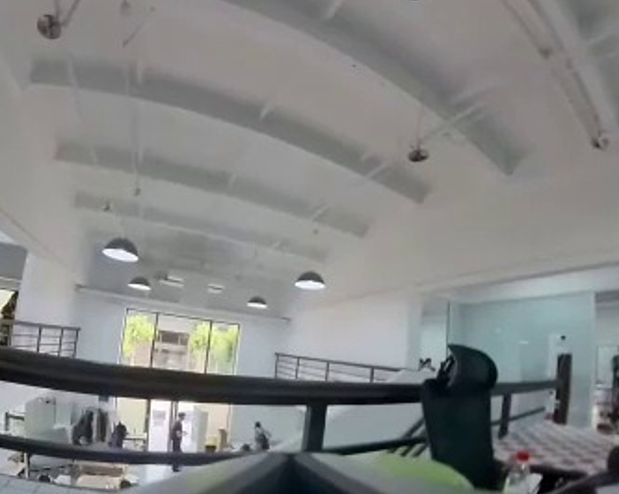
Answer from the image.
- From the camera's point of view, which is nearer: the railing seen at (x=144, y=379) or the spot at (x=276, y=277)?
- the railing seen at (x=144, y=379)
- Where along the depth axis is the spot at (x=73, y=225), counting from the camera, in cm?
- 431.6 centimeters
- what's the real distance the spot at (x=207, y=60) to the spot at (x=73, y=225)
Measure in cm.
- 400.3 centimeters
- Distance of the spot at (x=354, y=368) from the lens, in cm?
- 471.8 centimeters
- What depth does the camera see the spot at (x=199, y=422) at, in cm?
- 428.2 centimeters
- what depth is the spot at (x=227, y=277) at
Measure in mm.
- 6026 millimeters
